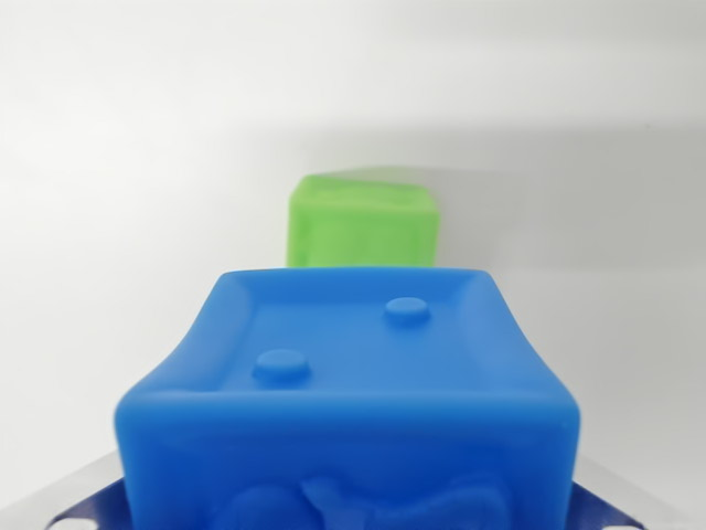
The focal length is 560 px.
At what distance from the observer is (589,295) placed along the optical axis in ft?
0.846

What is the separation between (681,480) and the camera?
0.937 ft

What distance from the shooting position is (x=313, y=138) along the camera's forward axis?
238 mm

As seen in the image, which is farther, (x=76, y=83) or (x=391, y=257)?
(x=76, y=83)

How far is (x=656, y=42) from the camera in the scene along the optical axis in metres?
0.228

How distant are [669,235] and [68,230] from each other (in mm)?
266

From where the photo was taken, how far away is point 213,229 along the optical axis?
0.249 metres

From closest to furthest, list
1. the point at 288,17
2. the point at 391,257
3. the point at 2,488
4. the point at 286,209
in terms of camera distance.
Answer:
the point at 391,257
the point at 288,17
the point at 286,209
the point at 2,488

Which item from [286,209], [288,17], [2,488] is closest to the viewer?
[288,17]

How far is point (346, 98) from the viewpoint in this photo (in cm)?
23.4

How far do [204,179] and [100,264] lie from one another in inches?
2.47

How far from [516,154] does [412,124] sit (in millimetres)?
47

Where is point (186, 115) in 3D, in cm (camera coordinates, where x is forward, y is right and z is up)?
(23.6, -7.3, 6.4)

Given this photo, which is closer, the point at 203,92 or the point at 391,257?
the point at 391,257

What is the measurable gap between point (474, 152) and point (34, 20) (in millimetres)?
187

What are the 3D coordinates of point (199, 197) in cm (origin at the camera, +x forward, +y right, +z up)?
(24.5, -7.1, 3.1)

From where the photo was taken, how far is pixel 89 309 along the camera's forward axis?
0.260 meters

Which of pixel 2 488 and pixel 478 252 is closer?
pixel 478 252

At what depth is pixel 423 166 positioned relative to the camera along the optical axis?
241 millimetres

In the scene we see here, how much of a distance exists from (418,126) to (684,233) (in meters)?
0.128

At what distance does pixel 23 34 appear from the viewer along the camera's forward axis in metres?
0.227

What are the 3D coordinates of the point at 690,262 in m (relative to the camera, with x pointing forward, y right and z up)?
(0.253, 0.148, 0.002)

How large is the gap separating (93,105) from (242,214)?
7.5 cm
